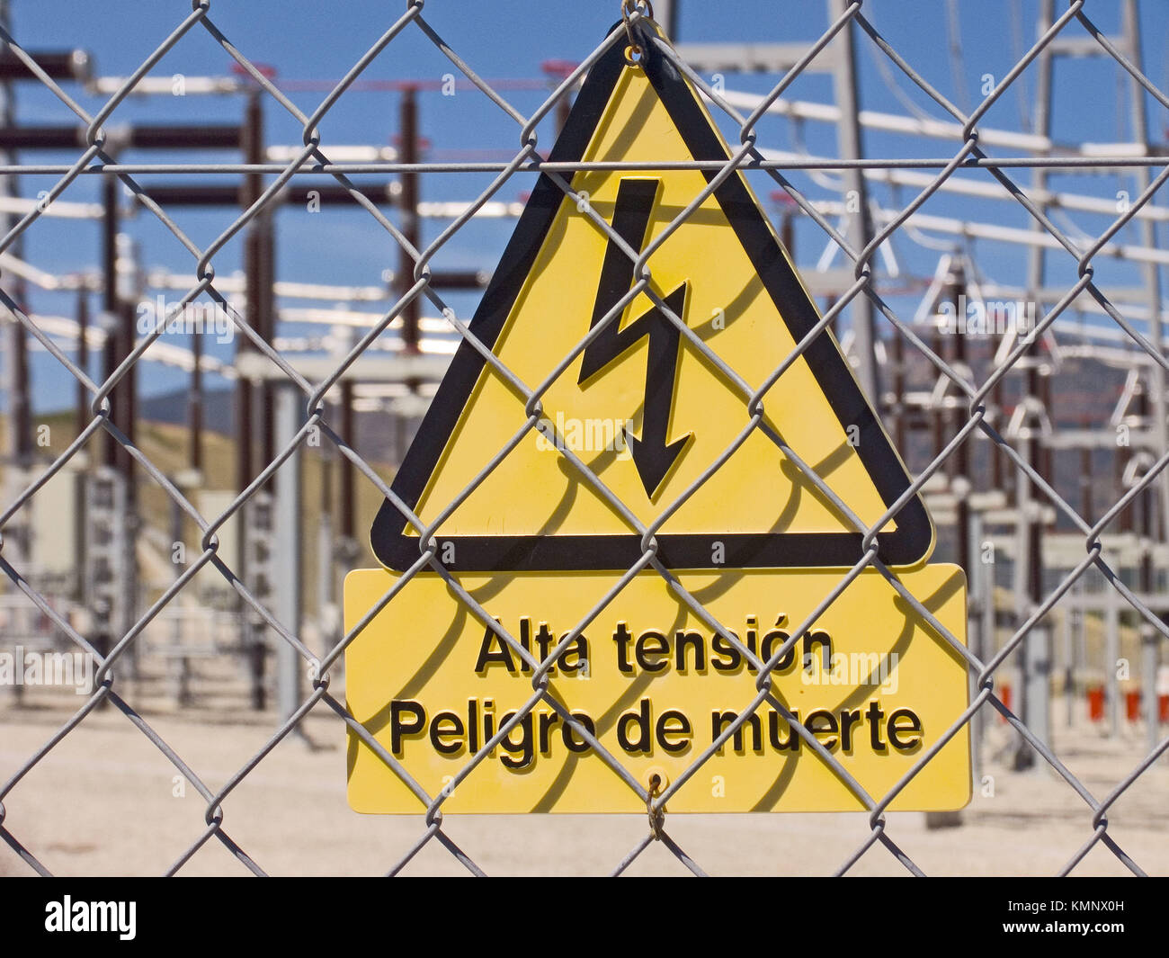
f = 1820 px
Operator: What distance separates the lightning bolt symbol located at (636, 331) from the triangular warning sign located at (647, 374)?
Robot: 0.015 metres.
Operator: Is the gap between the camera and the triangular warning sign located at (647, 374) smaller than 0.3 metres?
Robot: No.
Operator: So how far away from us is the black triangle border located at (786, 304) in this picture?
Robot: 0.615 metres.
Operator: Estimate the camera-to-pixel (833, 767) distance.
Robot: 0.603 metres.
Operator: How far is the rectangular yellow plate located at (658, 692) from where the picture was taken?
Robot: 0.609 metres.
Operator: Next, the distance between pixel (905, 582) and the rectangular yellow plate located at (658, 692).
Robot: 0.090 metres.
